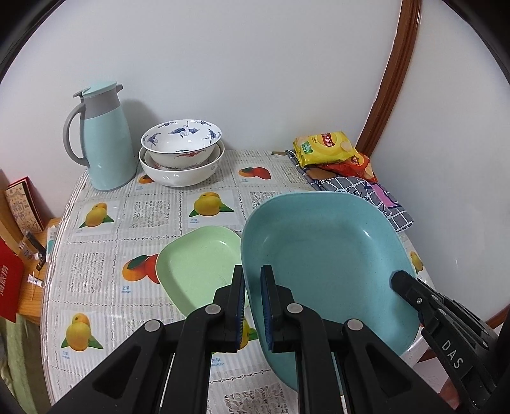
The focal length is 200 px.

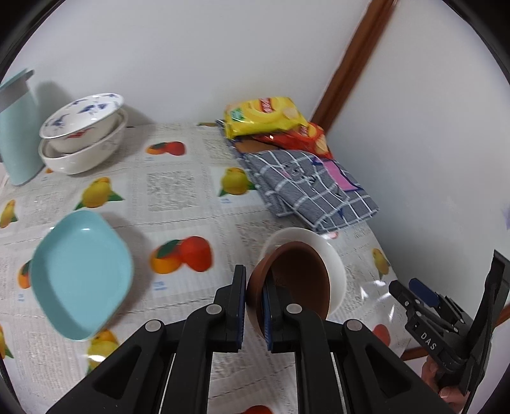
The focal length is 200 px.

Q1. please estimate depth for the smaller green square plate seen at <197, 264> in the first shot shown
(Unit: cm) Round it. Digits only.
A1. 29

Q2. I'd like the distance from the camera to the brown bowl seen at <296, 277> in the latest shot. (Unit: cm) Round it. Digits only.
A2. 13

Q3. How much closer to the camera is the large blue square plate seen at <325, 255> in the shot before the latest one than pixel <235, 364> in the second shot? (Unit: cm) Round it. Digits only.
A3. 3

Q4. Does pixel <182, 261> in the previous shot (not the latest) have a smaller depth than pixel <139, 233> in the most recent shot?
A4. nope

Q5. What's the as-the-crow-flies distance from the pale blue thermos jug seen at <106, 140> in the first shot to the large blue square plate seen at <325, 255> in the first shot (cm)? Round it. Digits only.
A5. 42

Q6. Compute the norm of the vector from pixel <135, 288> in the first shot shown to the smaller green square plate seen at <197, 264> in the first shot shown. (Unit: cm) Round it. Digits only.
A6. 11

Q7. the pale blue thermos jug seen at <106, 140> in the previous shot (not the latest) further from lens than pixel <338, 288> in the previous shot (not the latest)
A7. yep

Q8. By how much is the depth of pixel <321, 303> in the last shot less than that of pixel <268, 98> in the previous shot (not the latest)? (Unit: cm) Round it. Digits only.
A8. 36

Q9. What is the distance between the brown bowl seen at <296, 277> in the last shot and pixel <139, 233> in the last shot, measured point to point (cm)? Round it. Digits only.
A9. 21

